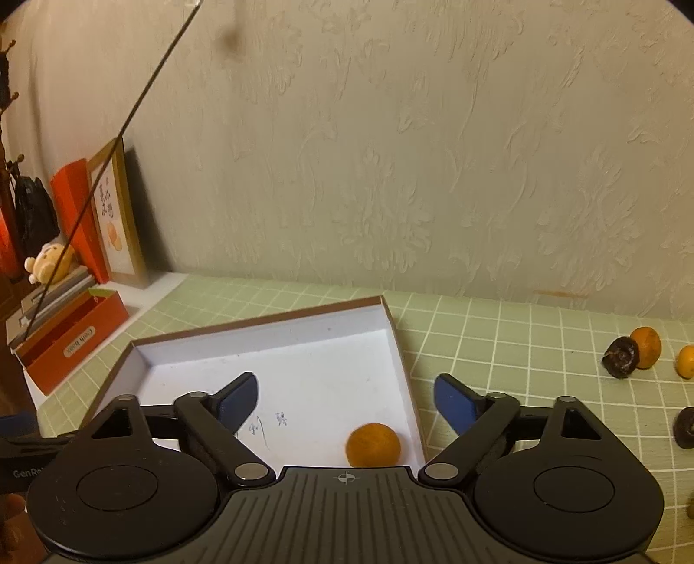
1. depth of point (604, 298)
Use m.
approx. 0.316 meters
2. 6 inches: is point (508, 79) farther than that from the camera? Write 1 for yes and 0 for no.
1
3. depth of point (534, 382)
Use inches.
approx. 10.2 inches
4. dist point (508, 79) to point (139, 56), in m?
approx. 0.650 meters
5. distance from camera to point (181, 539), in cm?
approx. 3.6 centimeters
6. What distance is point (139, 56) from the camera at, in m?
approx. 0.408 meters
